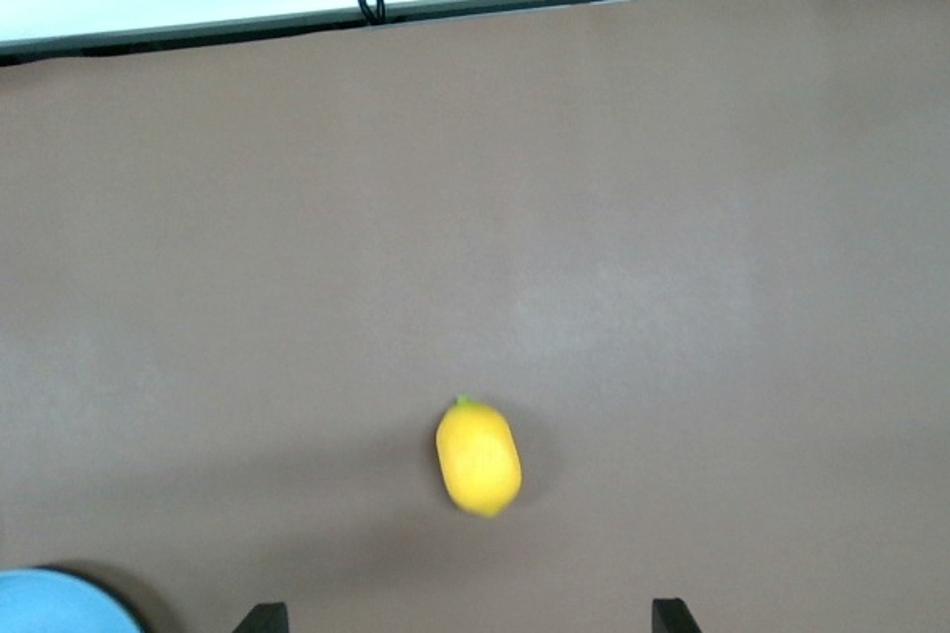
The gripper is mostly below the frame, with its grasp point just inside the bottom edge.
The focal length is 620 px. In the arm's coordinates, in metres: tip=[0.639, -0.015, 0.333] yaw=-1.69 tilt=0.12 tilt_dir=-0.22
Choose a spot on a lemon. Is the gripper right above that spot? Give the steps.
Lemon: at (478, 457)
Spot straight below the gripper: (490, 471)
Error right in the picture: about -0.008 m
Error up in the picture: about 0.010 m
Picture right, in the arm's axes = (cos(yaw), sin(yaw)) = (cos(-1.69), sin(-1.69)) = (-0.119, -0.993)
Picture up, in the arm's axes = (-sin(yaw), cos(yaw)) = (0.993, -0.119)
Move = error right * picture right + error up * picture up = -0.008 * (-0.119, -0.993) + 0.010 * (0.993, -0.119) = (0.011, 0.007) m
Target = tip + move = (0.639, -0.015) + (0.011, 0.007) = (0.650, -0.008) m
Length of the move = sqrt(0.011^2 + 0.007^2) = 0.013 m
Lined up (within 0.02 m)? 0.013 < 0.02, so yes
